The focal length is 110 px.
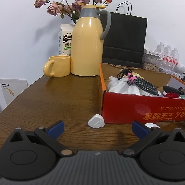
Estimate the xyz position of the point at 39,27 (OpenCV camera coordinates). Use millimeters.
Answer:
(-374, -452, 573)

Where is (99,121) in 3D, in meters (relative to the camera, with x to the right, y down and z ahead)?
(0.011, 0.051, 0.181)

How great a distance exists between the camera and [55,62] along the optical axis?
386 millimetres

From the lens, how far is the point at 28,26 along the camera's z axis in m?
0.565

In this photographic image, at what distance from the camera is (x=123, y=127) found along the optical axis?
0.195 m

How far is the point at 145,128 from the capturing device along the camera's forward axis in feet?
0.325

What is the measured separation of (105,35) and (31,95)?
1.101 ft

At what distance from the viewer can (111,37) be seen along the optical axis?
492 mm

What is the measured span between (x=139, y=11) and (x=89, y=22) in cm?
40.6

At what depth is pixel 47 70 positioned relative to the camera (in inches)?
14.11

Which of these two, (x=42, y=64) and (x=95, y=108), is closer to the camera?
(x=95, y=108)

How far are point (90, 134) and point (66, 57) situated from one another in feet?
1.237

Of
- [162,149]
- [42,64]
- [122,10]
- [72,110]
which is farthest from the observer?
[42,64]

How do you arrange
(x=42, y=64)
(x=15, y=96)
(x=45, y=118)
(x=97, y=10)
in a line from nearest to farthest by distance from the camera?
(x=45, y=118), (x=97, y=10), (x=42, y=64), (x=15, y=96)

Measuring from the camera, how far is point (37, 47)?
2.103ft

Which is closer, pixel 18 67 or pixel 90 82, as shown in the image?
pixel 90 82

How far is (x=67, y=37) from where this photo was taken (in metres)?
0.445

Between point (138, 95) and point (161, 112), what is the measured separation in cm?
7.6

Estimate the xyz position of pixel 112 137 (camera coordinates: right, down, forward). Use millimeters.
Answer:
(35, 79, 172)

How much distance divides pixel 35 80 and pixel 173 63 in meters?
1.019

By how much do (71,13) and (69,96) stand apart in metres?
0.449

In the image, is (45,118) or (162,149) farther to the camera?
(45,118)

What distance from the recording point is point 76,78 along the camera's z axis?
416 mm
